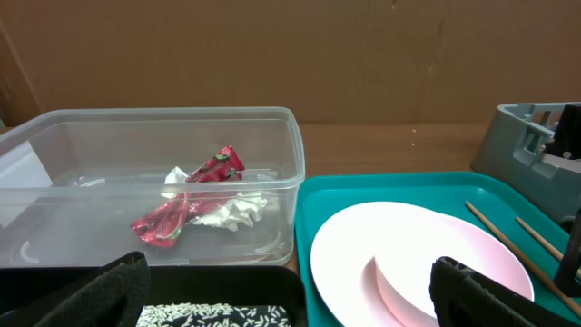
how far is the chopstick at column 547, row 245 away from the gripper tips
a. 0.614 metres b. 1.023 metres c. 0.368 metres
c.
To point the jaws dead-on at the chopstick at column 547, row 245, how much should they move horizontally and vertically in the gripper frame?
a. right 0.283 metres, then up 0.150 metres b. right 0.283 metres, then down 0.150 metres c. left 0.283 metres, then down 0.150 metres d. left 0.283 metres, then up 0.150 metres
b.
